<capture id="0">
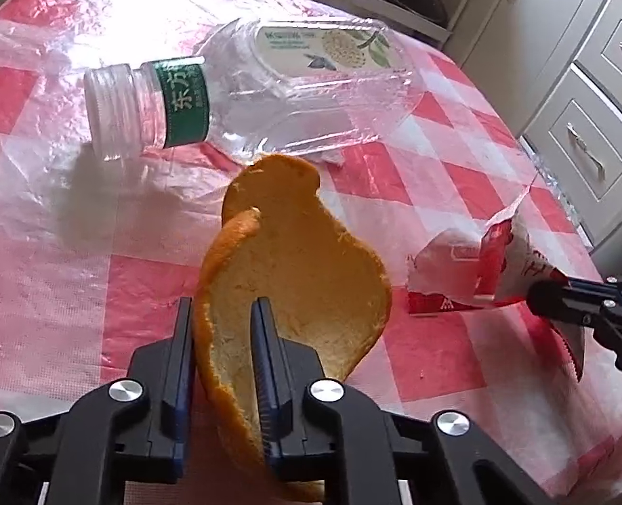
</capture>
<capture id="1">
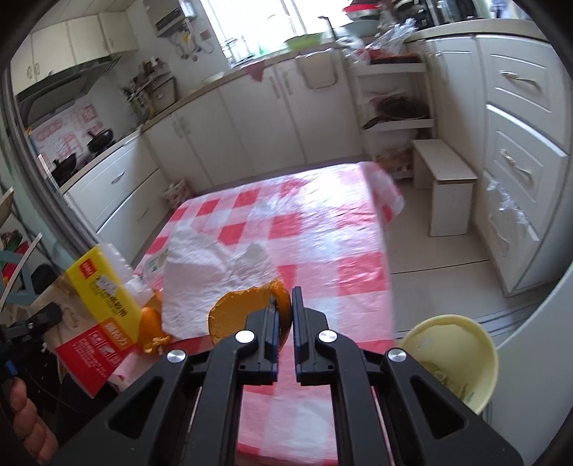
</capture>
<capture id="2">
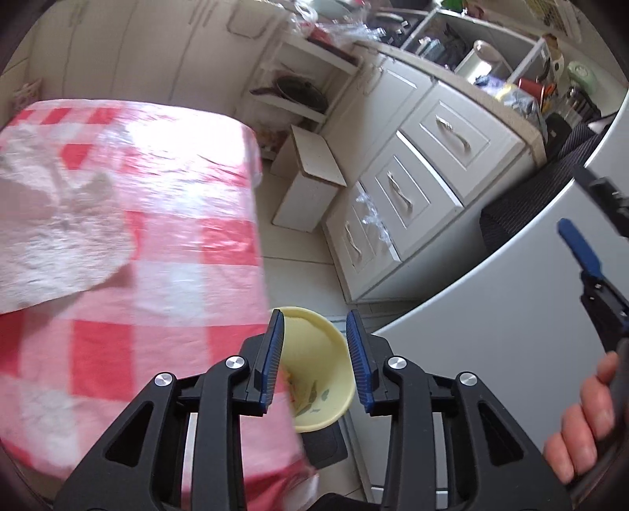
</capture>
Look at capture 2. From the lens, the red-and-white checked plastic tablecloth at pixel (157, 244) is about 18 centimeters away.
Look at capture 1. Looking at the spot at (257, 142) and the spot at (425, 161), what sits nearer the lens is the spot at (425, 161).
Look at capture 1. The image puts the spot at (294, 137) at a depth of 122 centimeters.
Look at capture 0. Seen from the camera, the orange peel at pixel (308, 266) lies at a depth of 13 centimeters.
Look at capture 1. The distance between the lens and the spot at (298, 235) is 33 centimeters.
